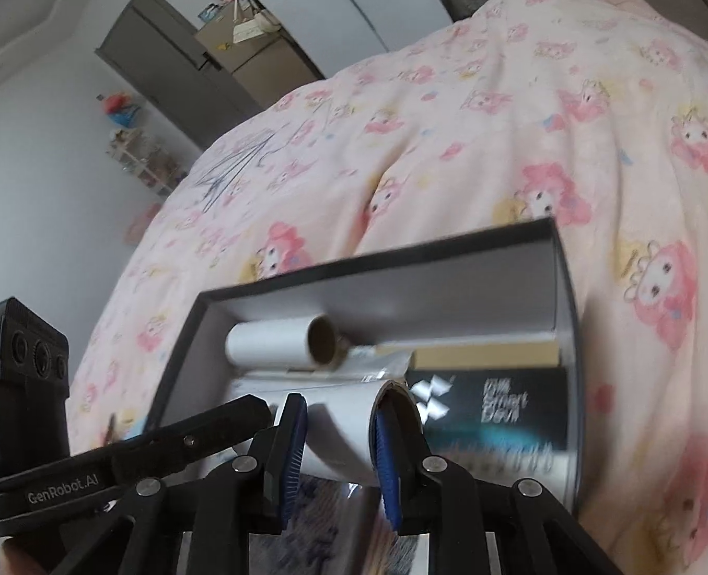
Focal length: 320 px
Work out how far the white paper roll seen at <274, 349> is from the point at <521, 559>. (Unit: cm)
23.2 cm
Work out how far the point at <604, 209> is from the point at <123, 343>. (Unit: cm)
80.4 cm
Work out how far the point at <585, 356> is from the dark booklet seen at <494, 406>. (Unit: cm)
7.3 cm
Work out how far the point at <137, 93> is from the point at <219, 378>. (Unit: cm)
297.4 cm
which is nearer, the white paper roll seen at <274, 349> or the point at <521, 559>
the point at <521, 559>
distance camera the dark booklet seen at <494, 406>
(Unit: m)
0.158 m
